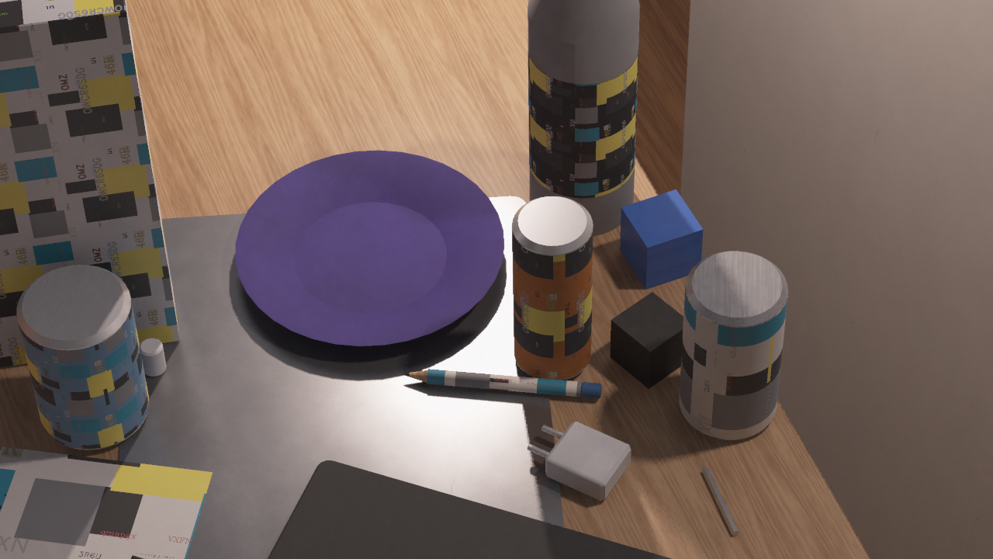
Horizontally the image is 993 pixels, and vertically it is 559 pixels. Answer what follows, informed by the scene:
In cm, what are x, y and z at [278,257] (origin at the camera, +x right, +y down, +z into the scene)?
(-15.5, -1.6, 182.0)

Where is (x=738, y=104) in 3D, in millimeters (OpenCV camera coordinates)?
(227, -163, 2391)

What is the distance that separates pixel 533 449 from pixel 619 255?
198mm

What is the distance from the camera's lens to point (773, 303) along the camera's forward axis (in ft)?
5.354

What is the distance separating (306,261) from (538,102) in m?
0.205

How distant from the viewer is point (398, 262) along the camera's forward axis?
182.2 centimetres

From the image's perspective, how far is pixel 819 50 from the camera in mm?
2162

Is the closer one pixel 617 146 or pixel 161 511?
pixel 161 511

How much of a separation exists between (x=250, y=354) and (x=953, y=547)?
0.713 m

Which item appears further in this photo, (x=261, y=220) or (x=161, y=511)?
(x=261, y=220)

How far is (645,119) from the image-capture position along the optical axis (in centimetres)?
319.6

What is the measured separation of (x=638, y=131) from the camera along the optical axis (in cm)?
318.1

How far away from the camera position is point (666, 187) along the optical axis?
122.59 inches

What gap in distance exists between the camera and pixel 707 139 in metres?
2.504

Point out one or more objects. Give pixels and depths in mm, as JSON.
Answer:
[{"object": "can", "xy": [84, 356], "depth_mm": 1642}]

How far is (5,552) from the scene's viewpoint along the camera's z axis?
1.658m

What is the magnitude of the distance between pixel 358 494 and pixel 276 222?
10.16 inches

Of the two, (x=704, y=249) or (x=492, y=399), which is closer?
(x=492, y=399)
